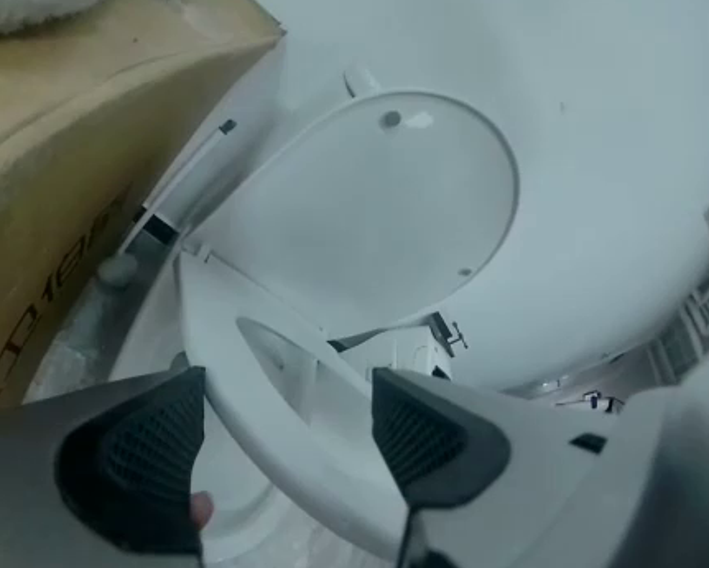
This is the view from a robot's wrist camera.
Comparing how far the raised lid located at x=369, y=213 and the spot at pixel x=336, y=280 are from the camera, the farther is the spot at pixel x=336, y=280.
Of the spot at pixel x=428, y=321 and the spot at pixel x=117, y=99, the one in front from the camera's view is the spot at pixel x=117, y=99.
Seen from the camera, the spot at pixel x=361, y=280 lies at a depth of 38.7 centimeters.
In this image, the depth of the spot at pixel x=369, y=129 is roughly 21.1 centimeters.
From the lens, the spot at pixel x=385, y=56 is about 30.9 centimeters away.
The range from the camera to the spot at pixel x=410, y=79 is 34.2 centimeters.
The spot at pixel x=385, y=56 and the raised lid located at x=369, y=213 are 27.6 centimeters apart.
